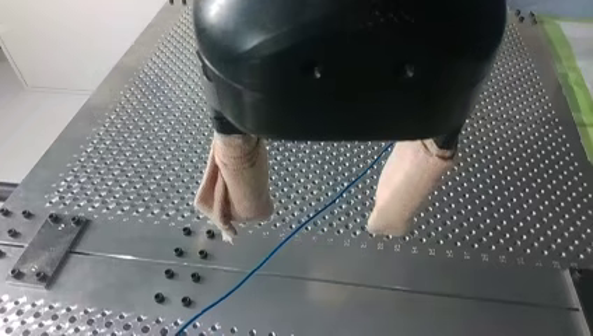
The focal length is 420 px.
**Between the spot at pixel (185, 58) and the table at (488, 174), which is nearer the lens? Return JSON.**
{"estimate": "table at (488, 174)"}

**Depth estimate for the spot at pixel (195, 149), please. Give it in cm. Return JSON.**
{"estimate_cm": 63.0}

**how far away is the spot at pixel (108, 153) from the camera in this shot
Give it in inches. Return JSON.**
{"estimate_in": 24.6}

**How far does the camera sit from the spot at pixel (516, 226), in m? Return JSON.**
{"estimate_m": 0.526}

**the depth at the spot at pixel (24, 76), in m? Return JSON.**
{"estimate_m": 1.813}

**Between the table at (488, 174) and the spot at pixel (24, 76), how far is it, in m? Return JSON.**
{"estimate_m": 1.939}

